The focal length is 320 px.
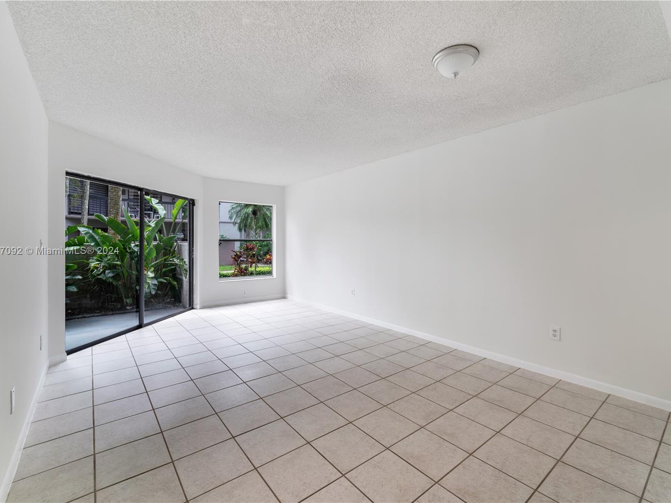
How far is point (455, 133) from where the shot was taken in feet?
11.9

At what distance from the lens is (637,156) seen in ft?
8.25

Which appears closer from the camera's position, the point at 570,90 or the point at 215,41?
the point at 215,41

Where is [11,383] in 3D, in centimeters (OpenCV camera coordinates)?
(-185, 75, 189)

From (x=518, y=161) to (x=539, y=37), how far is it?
149 centimetres

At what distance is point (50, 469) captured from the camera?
6.11 ft

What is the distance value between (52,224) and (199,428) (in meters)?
2.76

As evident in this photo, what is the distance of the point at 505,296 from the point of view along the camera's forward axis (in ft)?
11.0

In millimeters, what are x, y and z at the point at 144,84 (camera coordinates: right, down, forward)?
(-1518, -1335, 2597)

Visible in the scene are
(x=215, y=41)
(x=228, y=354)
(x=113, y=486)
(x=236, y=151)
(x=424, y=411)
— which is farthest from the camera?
(x=236, y=151)

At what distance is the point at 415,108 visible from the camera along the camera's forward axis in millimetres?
2988

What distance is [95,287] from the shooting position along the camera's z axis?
4.31m

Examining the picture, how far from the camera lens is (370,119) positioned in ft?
10.7

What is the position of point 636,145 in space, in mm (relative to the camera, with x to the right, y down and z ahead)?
(2462, -866, 2518)

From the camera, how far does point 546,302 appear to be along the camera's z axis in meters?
3.04

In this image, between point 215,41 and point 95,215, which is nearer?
point 215,41

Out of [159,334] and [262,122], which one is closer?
[262,122]

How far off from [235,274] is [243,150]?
10.4ft

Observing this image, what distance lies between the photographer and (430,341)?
162 inches

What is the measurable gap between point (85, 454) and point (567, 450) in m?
2.96

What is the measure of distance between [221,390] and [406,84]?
118 inches

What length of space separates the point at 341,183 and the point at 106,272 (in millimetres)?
3724

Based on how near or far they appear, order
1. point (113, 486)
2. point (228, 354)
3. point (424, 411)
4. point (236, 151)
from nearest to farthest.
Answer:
point (113, 486) → point (424, 411) → point (228, 354) → point (236, 151)
